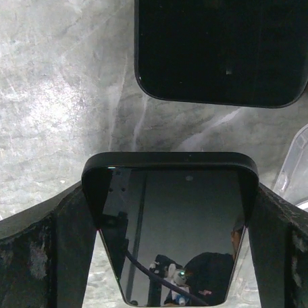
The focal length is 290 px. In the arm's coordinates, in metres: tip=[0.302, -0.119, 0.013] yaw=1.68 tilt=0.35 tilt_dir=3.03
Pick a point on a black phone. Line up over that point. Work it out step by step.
Black phone: pixel (170, 227)
Spot straight below the gripper: (175, 182)
Gap right in the image ≈ -0.003 m
Gap up in the image ≈ -0.009 m
Image right, in the arm's axes = (cos(yaw), sin(yaw)) = (cos(1.68), sin(1.68)) = (-0.109, 0.994)
Image up, in the arm's axes = (-sin(yaw), cos(yaw)) = (-0.994, -0.109)
Move = gap right · image right + gap up · image up = -0.003 · (-0.109, 0.994) + (-0.009) · (-0.994, -0.109) = (0.009, -0.002) m
Goal = tip + move = (0.302, -0.119) + (0.009, -0.002) = (0.311, -0.121) m
Length of the move = √(0.009² + (-0.002)²) = 0.009 m
Already lined up (within 0.02 m)? 0.009 < 0.02, so yes
